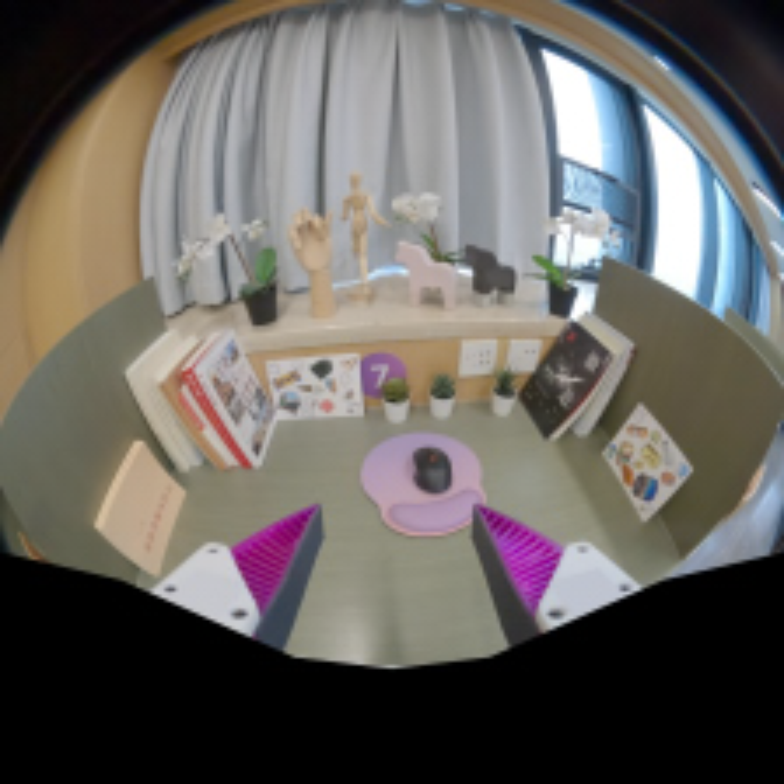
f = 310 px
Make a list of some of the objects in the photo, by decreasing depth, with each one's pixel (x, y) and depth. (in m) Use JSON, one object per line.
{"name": "purple round sign", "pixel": [376, 369], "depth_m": 0.682}
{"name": "book", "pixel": [320, 386], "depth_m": 0.678}
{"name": "small potted plant", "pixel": [442, 390], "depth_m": 0.674}
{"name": "small potted plant", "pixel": [505, 379], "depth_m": 0.673}
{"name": "small potted plant", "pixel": [393, 393], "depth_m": 0.669}
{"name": "black horse figurine", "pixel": [488, 274], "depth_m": 0.650}
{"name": "pink horse figurine", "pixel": [418, 260], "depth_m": 0.644}
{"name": "white orchid plant", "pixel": [425, 208], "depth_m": 0.625}
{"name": "wooden mannequin figure", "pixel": [358, 204], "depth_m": 0.624}
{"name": "book", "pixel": [565, 379], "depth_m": 0.614}
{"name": "white orchid plant", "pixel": [264, 274], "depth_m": 0.612}
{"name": "purple mouse pad", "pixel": [386, 470], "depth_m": 0.573}
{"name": "wooden hand model", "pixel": [309, 236], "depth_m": 0.562}
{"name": "book", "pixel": [225, 386], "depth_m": 0.519}
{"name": "black computer mouse", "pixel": [432, 474], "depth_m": 0.517}
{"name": "book", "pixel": [621, 348], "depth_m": 0.499}
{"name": "white orchid plant", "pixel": [596, 222], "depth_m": 0.466}

